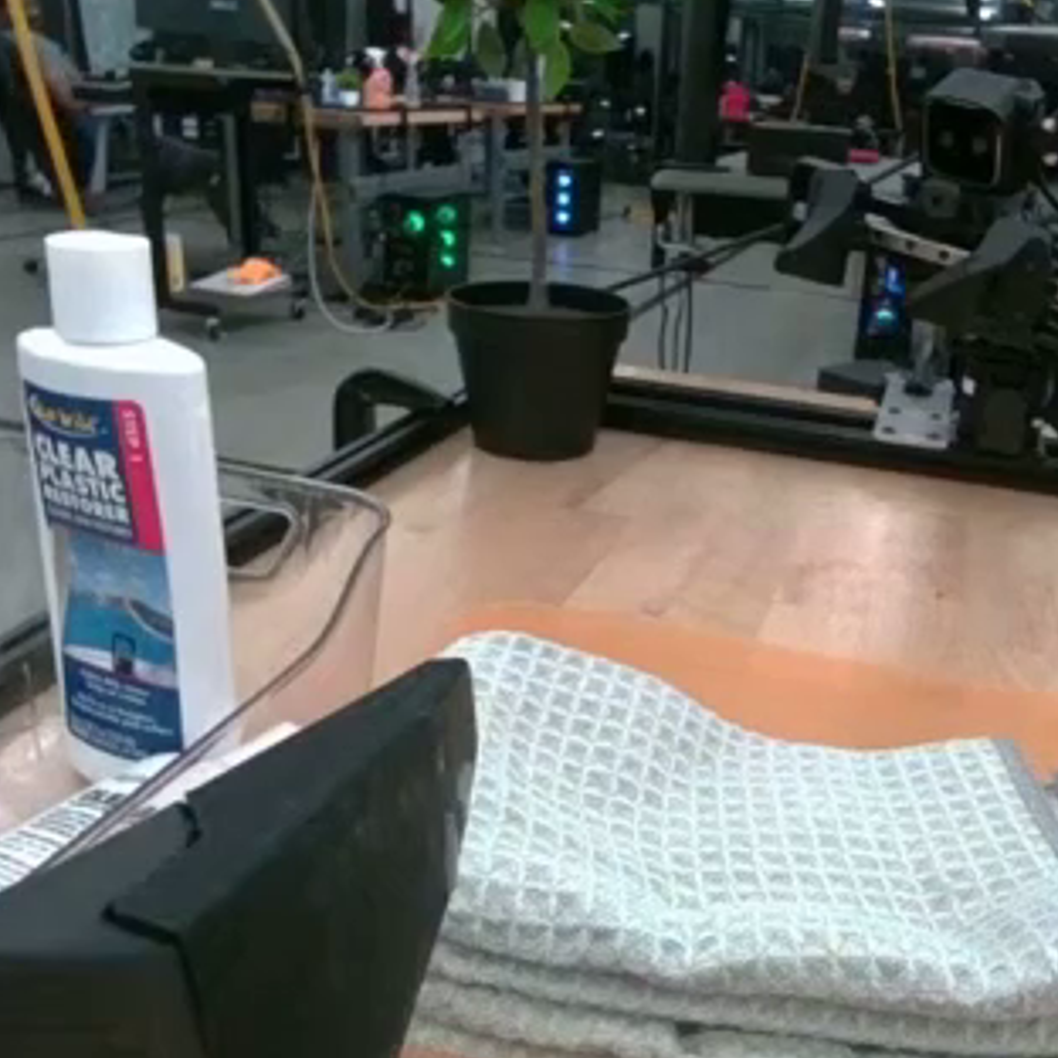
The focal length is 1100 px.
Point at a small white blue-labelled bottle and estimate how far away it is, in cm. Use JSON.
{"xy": [120, 415], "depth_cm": 30.8}
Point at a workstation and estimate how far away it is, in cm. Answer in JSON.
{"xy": [934, 707], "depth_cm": 44.2}
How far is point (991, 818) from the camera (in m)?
0.273
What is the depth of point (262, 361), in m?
3.969
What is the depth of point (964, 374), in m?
0.759
